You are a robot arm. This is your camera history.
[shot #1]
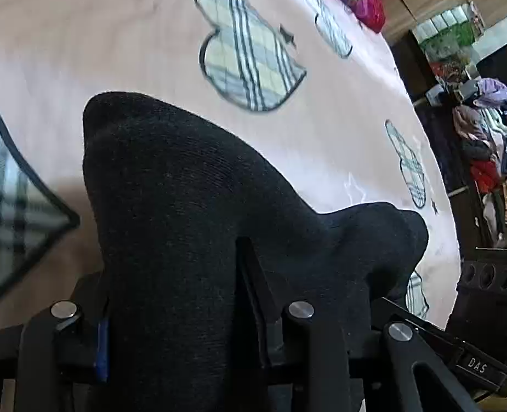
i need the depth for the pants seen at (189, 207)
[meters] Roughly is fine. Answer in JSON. {"result_m": 0.10}
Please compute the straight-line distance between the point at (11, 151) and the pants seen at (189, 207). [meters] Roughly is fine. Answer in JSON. {"result_m": 0.11}
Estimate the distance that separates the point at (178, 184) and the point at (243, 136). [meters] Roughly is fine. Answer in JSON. {"result_m": 0.19}
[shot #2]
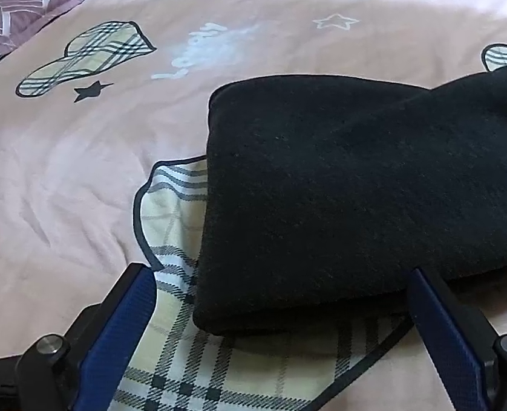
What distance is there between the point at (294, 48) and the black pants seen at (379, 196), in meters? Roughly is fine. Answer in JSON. {"result_m": 0.29}
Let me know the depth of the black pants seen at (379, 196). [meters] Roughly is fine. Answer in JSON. {"result_m": 0.14}
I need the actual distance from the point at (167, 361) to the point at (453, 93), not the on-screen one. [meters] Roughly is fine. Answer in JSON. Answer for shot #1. {"result_m": 2.17}
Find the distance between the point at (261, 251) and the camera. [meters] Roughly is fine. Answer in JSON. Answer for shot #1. {"result_m": 0.13}
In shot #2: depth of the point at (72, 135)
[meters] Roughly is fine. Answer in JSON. {"result_m": 0.30}
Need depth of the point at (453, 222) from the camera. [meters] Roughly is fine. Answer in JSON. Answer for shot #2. {"result_m": 0.14}
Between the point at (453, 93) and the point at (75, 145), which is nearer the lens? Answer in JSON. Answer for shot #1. {"result": "point at (75, 145)"}
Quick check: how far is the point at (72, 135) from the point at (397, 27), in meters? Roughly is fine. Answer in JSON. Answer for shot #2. {"result_m": 0.39}
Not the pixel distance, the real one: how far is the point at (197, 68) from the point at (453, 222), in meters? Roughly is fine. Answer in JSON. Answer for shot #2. {"result_m": 0.31}
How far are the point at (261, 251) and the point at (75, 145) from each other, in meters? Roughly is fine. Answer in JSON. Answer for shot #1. {"result_m": 0.12}
